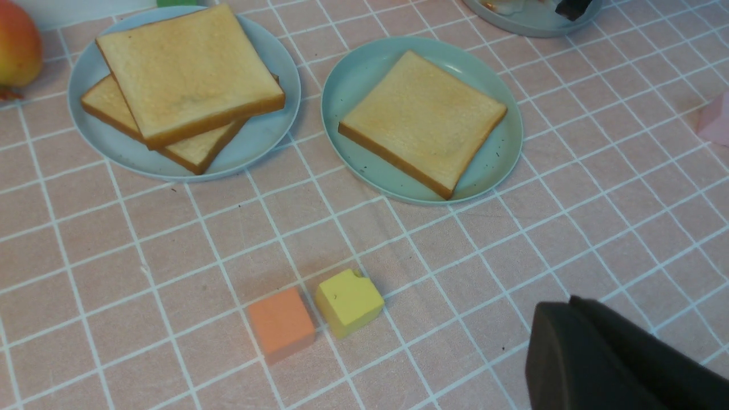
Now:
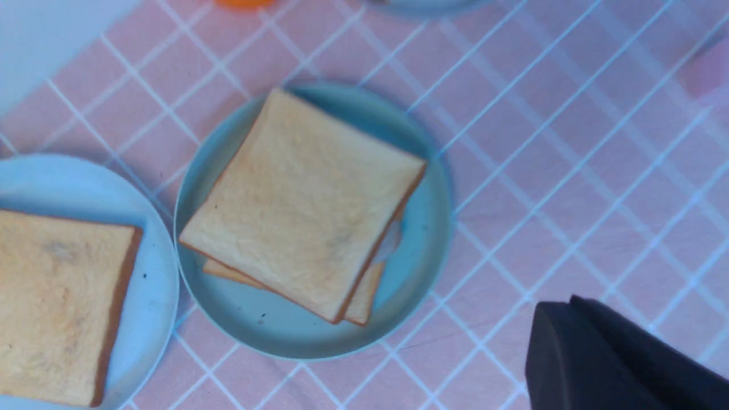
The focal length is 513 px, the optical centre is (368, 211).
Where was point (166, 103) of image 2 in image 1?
[331, 20]
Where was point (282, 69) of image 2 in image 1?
[414, 27]
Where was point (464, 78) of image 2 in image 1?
[541, 73]
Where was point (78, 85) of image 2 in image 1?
out of view
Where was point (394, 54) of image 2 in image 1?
[494, 43]
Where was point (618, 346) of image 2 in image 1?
on the gripper
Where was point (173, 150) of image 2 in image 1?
[326, 48]
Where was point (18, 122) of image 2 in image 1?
out of view
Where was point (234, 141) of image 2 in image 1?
[373, 50]
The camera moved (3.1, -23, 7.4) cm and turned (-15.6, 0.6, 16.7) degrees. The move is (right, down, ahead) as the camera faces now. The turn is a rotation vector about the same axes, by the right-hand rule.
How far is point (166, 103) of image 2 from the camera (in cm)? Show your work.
In image 1: (331, 20)
Lens distortion: small
With the camera's turn undone = (331, 20) rotated by (15.6, -0.6, -16.7) degrees = (236, -136)
Shift in y = -136 - 103 = -239 px
Pixels from centre = -136 - 211 = -347 px
Depth = (focal length * move down - pixels from centre * move ahead) / shift = (513 * (-23) - (-347) * 7.4) / (-239) = (-11799 - (-2567.8)) / (-239) = -9231.2 / (-239) = 38.6 cm
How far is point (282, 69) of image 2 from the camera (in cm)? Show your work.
In image 1: (414, 27)
Lens distortion: small
With the camera's turn undone = (414, 27) rotated by (15.6, -0.6, -16.7) degrees = (330, -156)
Shift in y = -156 - 69 = -225 px
Pixels from centre = -156 - 211 = -367 px
Depth = (focal length * move down - pixels from centre * move ahead) / shift = (513 * (-23) - (-367) * 7.4) / (-225) = (-11799 - (-2715.8)) / (-225) = -9083.2 / (-225) = 40.4 cm
